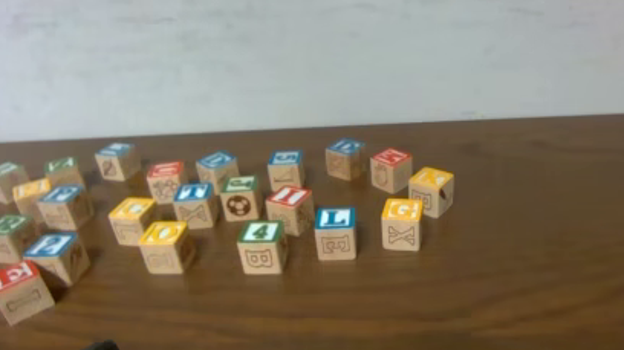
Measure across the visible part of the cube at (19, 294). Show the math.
True span ≈ 3.9 cm
Endpoints: (6, 267), (30, 315)
Span in pixels = √((30 - 6)² + (315 - 267)²) = 54 px
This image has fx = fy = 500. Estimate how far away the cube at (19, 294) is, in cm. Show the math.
Depth = focal length × true span / span in pixels = 500 × 3.9 / 54 = 36.1 cm
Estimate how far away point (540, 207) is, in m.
0.445
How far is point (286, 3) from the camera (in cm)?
55.5
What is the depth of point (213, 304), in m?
0.359
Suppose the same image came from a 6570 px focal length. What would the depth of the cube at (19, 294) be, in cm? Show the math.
Depth = focal length × true span / span in pixels = 6570 × 3.9 / 54 = 474.5 cm
